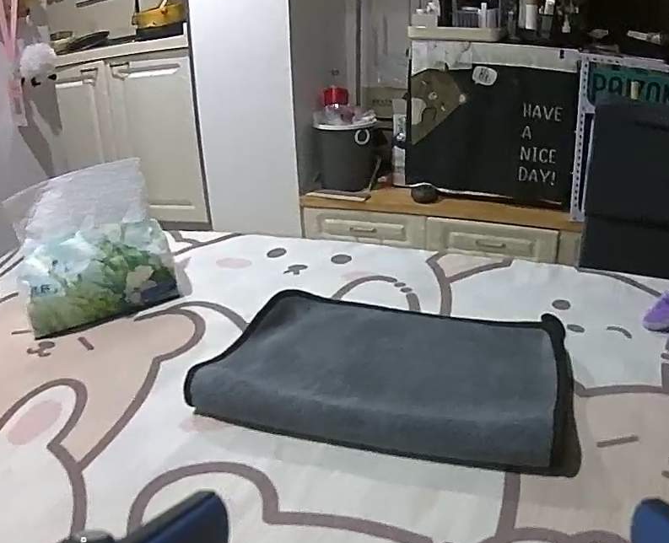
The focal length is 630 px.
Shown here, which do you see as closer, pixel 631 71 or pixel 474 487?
pixel 474 487

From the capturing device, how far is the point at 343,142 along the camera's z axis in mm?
2339

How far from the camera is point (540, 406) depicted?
1.437 ft

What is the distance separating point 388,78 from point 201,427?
231.3cm

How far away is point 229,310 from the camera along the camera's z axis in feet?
2.14

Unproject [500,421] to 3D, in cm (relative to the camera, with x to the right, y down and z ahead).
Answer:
(11.6, 10.5, 42.2)

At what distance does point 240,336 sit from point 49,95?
0.99 m

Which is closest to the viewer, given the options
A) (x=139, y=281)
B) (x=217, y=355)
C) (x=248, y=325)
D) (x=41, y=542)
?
(x=41, y=542)

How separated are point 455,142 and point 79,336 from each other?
181.2 centimetres

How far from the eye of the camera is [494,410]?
0.44m

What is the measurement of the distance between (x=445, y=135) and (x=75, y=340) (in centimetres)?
182.1

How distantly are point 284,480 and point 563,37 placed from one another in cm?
195.0

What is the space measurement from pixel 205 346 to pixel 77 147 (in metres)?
2.52

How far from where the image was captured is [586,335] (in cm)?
55.7

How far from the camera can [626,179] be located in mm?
1153

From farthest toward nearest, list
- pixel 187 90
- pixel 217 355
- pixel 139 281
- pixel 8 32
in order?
pixel 187 90 → pixel 8 32 → pixel 139 281 → pixel 217 355

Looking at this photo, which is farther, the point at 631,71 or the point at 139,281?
the point at 631,71

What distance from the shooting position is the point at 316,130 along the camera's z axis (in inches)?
93.16

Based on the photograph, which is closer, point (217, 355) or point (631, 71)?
point (217, 355)

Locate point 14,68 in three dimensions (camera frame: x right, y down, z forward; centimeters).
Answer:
(-66.7, -43.2, 113.1)

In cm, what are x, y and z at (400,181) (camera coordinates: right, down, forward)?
(24.9, -35.1, 242.5)

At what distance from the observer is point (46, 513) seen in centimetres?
40.4

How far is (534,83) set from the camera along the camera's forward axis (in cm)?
200.2
